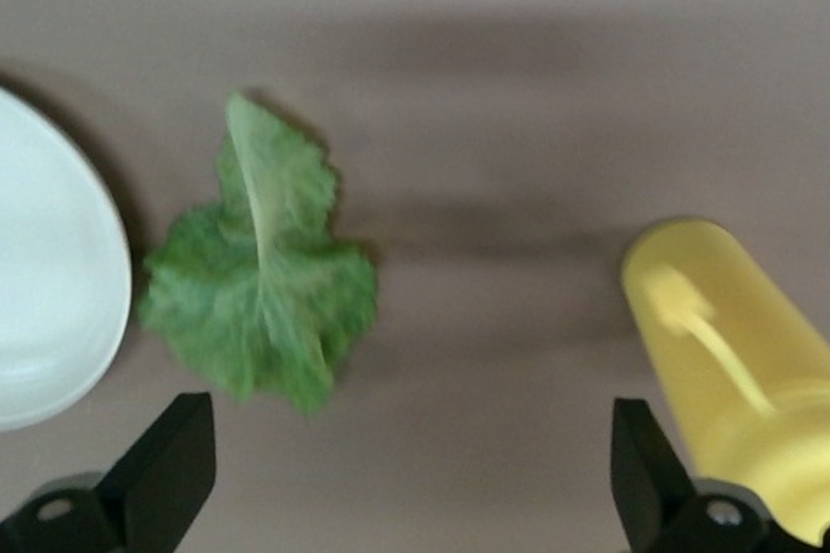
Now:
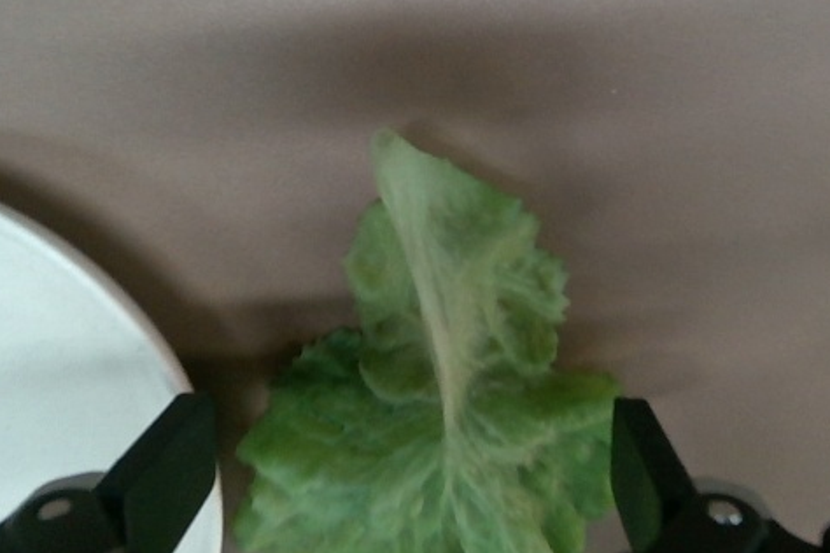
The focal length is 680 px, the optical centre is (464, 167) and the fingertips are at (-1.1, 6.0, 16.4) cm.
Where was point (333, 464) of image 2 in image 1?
[197, 272]
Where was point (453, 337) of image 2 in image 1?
[263, 206]
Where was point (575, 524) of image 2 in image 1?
[342, 336]
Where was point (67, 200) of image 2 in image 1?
[62, 104]
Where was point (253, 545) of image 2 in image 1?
[149, 321]
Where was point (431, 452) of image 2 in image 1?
[251, 272]
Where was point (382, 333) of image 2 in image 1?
[233, 203]
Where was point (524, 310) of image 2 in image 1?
[308, 198]
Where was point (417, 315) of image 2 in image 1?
[246, 192]
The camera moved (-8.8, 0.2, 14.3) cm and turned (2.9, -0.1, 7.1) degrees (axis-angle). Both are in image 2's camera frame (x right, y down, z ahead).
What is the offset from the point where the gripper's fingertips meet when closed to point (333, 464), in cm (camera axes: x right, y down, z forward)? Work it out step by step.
In image 1: (197, 272)
Lens distortion: small
Without the rotation = (197, 272) rotated by (-2.9, 0.1, -7.1) degrees = (213, 340)
Shift in y = 340 - 464 = -124 px
Pixels from centre = 340 - 167 = 173 px
Depth = (focal length * move down - pixels from centre * move ahead) / shift = (680 * 0.2 - 173 * 14.3) / (-124) = (136 - 2473.9) / (-124) = -2337.9 / (-124) = 18.9 cm
Right of the camera = (x - centre x) * depth / focal length = (333 - 464) * 18.9 / 680 = -3.6 cm
Down from the camera = (y - centre y) * depth / focal length = (464 - 167) * 18.9 / 680 = 8.3 cm
Offset = (right, down, depth) - fingertips = (-3.6, 8.3, 18.9) - (-1.1, 6.0, 16.4) = (-2.5, 2.3, 2.5) cm
Between the fingers? no
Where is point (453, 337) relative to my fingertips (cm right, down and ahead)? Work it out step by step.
In image 1: (263, 206)
Lens distortion: small
Without the rotation = (263, 206) rotated by (-2.9, 0.1, -7.1) degrees = (272, 265)
Shift in x = 272 - 453 = -181 px
Pixels from centre = 272 - 464 = -192 px
Depth = (focal length * move right - pixels from centre * move ahead) / shift = (680 * (-8.8) - (-192) * 14.3) / (-181) = (-5984 - (-2745.6)) / (-181) = -3238.4 / (-181) = 17.9 cm
Right of the camera = (x - centre x) * depth / focal length = (453 - 464) * 17.9 / 680 = -0.3 cm
Down from the camera = (y - centre y) * depth / focal length = (337 - 167) * 17.9 / 680 = 4.5 cm
Offset = (right, down, depth) - fingertips = (-0.3, 4.5, 17.9) - (-1.1, 6.0, 16.4) = (0.8, -1.5, 1.5) cm
Between the fingers? no
